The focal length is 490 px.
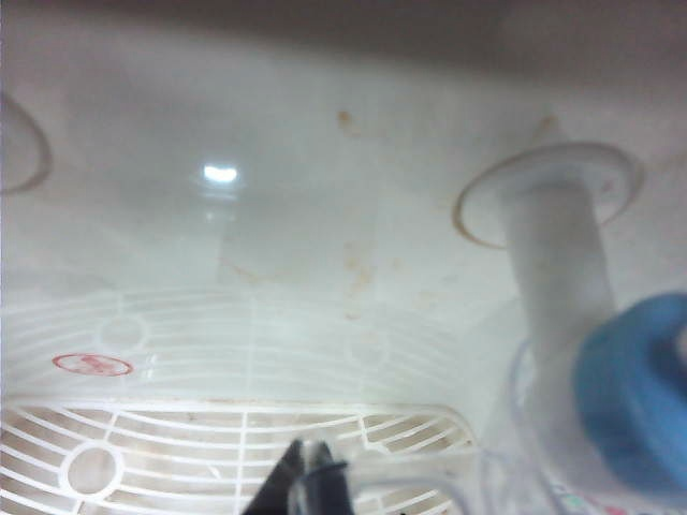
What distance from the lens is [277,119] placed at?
0.075 m

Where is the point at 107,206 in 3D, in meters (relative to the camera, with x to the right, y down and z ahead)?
(-0.046, -0.010, 0.093)

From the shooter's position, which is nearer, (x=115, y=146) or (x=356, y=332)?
(x=115, y=146)

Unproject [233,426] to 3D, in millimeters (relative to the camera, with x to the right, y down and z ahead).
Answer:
(-54, 76, 222)

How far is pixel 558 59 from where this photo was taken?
67mm

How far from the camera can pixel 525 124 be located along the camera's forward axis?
0.076m

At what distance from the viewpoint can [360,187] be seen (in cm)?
8.9

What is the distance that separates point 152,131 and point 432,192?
4.9cm

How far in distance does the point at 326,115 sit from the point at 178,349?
115 millimetres

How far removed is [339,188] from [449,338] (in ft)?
0.282

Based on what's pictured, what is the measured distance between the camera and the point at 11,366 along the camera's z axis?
6.82 inches

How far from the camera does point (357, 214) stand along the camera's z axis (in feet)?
0.317

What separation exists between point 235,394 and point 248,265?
117 mm

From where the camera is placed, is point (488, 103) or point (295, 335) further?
point (295, 335)

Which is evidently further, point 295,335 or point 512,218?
point 295,335

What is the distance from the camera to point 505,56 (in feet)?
0.218

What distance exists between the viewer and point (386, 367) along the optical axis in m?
0.185
